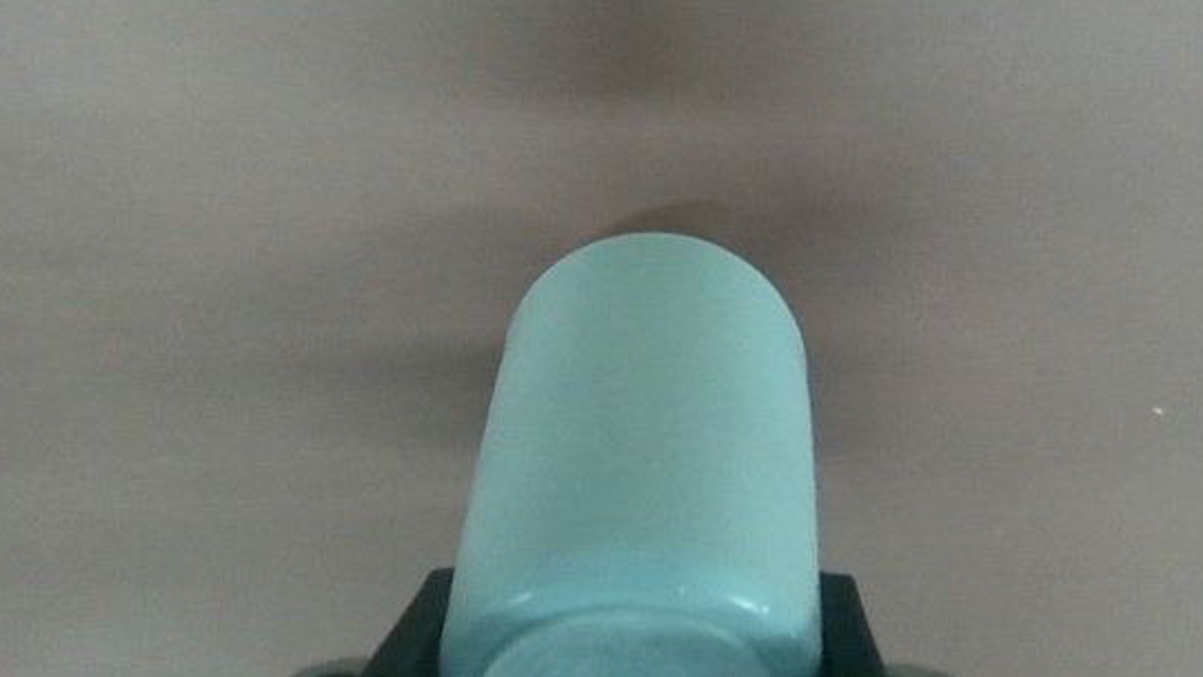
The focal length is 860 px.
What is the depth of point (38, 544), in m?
0.26
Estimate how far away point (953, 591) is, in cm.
27.1
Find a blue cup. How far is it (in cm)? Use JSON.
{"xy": [633, 638], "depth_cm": 11.8}
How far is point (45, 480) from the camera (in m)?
0.25
